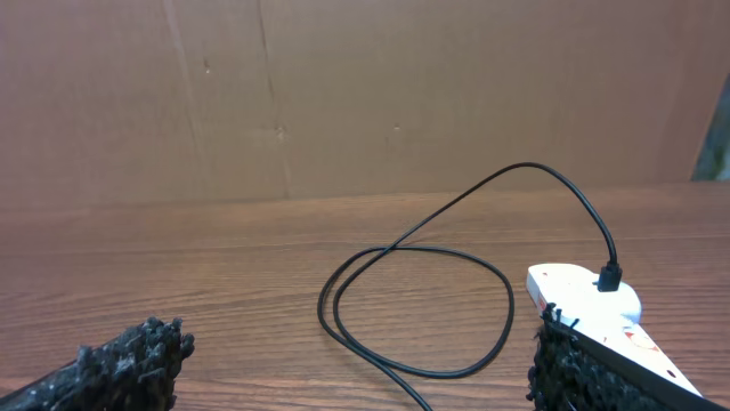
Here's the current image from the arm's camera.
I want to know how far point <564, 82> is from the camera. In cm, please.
around 55.2 cm
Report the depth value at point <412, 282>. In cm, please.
around 41.7 cm
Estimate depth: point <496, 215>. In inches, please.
around 21.5 in
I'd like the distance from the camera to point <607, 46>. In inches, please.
around 20.7 in
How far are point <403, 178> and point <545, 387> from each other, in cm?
around 54.9 cm
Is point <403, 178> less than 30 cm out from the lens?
nope
